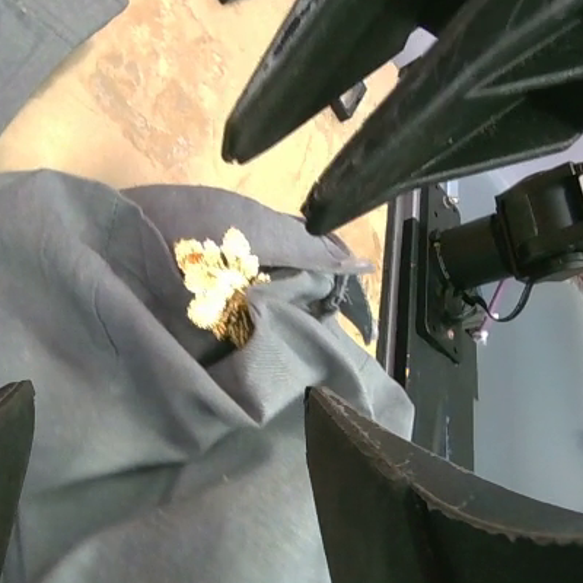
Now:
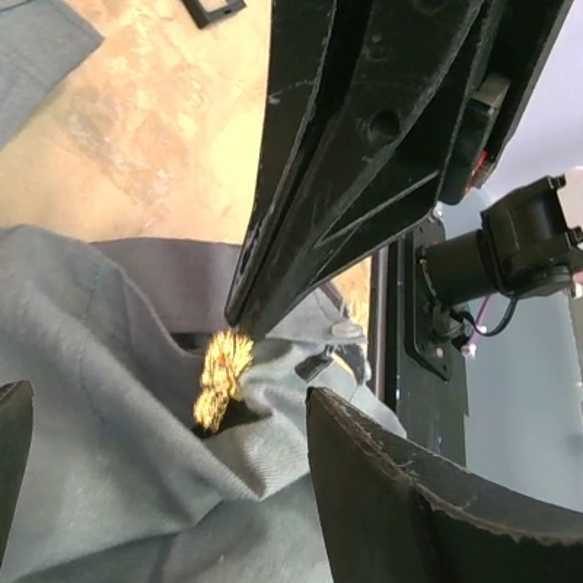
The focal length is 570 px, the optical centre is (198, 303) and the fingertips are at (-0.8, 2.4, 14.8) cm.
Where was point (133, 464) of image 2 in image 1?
[143, 393]
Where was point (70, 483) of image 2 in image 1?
[84, 406]
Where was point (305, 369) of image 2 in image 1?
[313, 313]
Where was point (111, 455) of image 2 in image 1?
[123, 384]
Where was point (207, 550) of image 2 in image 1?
[212, 471]
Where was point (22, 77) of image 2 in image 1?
[49, 34]
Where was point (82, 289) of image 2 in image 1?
[101, 228]
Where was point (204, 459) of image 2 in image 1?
[210, 388]
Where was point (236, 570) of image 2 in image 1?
[239, 487]
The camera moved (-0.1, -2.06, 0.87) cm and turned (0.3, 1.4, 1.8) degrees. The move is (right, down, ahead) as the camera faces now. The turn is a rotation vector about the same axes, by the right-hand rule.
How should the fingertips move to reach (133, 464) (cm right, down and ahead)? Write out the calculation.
Same point in image 1: (143, 393)
Lens distortion: small
Without the rotation = (143, 393) rotated by (-0.3, -1.4, -1.8) degrees = (132, 398)
Disparity in y = 398 - 464 = -66 px
Pixels from centre = 398 - 303 = 95 px
Depth = (focal length · move down - pixels from centre · move ahead) / disparity = (570 · (-2.06) - 95 · 0.87) / (-66) = (-1174.2 - 82.65) / (-66) = -1256.85 / (-66) = 19.0 cm
Right of the camera = (x - centre x) · depth / focal length = (133 - 198) · 19.0 / 570 = -2.2 cm
Down from the camera = (y - centre y) · depth / focal length = (464 - 303) · 19.0 / 570 = 5.4 cm
Offset = (right, down, depth) - fingertips = (-2.2, 5.4, 19.0) - (-0.8, 2.4, 14.8) = (-1.4, 3.0, 4.2) cm
Is that point where the fingertips would close? no
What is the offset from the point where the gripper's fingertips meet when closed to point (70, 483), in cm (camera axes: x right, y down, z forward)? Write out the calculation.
Same point in image 1: (84, 406)
Lens distortion: small
Without the rotation = (84, 406) rotated by (-0.3, -1.4, -1.8) degrees = (73, 413)
Disparity in y = 413 - 483 = -70 px
Pixels from centre = 413 - 303 = 110 px
Depth = (focal length · move down - pixels from centre · move ahead) / disparity = (570 · (-2.06) - 110 · 0.87) / (-70) = (-1174.2 - 95.7) / (-70) = -1269.9 / (-70) = 18.1 cm
Right of the camera = (x - centre x) · depth / focal length = (70 - 198) · 18.1 / 570 = -4.1 cm
Down from the camera = (y - centre y) · depth / focal length = (483 - 303) · 18.1 / 570 = 5.7 cm
Offset = (right, down, depth) - fingertips = (-4.1, 5.7, 18.1) - (-0.8, 2.4, 14.8) = (-3.3, 3.3, 3.3) cm
Is that point where the fingertips would close? no
